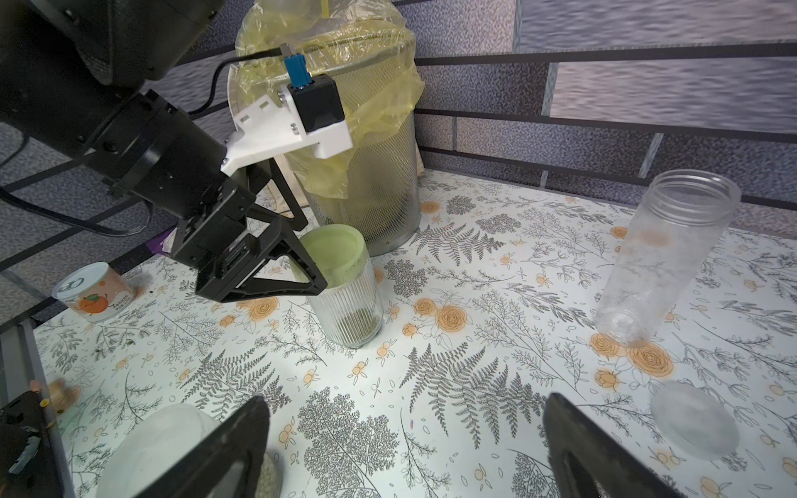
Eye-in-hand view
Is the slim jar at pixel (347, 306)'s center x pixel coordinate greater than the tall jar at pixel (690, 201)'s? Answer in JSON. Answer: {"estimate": "no"}
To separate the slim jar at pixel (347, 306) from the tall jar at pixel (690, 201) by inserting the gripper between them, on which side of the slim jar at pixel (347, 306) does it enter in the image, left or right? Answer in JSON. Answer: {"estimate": "right"}
